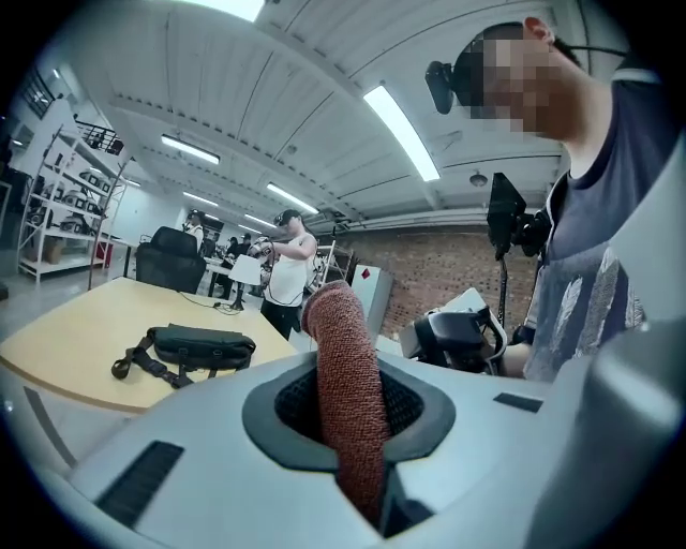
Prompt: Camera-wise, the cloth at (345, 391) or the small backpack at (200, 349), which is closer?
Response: the cloth

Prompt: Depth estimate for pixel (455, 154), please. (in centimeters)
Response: 148 cm

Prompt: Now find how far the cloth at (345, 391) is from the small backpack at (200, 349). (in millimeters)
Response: 532 mm

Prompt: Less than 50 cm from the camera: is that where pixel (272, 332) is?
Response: no

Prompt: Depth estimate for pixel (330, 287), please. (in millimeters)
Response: 112 mm

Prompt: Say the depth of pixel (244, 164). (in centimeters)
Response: 273 cm

